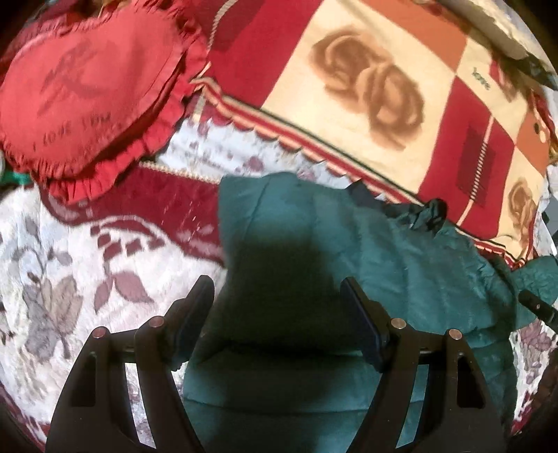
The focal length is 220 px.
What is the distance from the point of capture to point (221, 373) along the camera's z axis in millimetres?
117

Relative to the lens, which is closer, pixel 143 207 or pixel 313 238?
pixel 313 238

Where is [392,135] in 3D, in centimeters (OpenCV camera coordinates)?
(17.6, -14.1, 26.8)

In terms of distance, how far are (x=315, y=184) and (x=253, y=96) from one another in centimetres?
15.2

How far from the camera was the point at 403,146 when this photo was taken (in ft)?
0.89

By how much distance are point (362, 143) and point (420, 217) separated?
0.482 ft

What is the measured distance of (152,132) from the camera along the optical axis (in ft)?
0.86

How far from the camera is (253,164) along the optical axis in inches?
11.60

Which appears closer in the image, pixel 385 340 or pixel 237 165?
pixel 385 340

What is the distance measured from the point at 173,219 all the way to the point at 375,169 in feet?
0.95

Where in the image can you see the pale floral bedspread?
(52, 278)

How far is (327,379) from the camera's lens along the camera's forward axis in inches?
4.65

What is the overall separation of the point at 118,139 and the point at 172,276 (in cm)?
21.4

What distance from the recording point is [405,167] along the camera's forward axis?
0.28m

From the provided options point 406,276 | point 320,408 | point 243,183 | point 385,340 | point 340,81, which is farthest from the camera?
point 340,81

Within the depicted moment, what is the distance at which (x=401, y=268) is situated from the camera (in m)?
0.16

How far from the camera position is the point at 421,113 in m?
0.25

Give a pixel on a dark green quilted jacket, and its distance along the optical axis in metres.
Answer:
[400, 264], 0.159 metres

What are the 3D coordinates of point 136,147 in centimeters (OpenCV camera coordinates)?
(-21.0, -12.1, 25.5)

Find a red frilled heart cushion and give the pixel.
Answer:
(80, 91)
